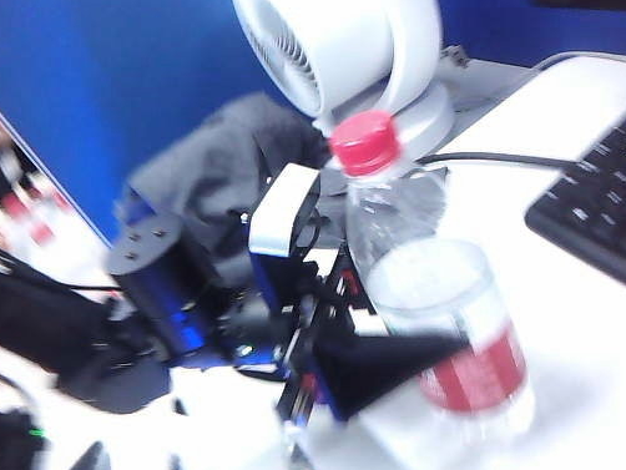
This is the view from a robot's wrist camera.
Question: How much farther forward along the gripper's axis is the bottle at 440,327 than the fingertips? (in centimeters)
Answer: 14.0

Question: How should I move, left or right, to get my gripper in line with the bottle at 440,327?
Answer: right

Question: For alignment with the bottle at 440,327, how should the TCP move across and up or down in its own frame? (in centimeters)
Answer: right 9.6 and down 9.7

